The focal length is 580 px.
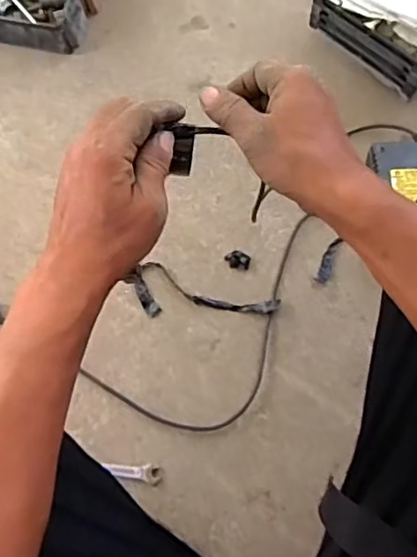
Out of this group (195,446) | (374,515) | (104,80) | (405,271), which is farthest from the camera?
(104,80)

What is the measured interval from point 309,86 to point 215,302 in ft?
1.349

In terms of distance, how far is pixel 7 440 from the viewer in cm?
33.1

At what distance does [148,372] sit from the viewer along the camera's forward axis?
28.94 inches

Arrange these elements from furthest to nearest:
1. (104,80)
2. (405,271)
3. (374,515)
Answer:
(104,80), (374,515), (405,271)

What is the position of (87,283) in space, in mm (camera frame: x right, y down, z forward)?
(-72, 1, 351)

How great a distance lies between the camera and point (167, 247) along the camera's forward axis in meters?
0.772

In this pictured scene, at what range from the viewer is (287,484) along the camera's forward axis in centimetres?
70.1

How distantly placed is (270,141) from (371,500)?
0.273 m

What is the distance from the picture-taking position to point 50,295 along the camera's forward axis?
1.150 ft

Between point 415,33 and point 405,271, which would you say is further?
point 415,33

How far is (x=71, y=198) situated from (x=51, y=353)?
9.2 cm

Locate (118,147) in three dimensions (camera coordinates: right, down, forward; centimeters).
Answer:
(-5.5, -8.1, 34.6)

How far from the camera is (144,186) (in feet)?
1.200

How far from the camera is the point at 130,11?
85.9 cm

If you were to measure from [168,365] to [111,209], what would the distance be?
0.416m

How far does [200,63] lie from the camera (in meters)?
0.847

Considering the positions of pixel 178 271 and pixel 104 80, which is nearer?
pixel 178 271

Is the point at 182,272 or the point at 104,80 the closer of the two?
the point at 182,272

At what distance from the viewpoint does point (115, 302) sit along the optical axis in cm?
75.8

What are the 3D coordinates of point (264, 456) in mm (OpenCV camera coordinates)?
(67, 203, 708)

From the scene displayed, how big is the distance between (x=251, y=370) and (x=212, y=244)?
0.169 m

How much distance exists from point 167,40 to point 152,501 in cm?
63.4
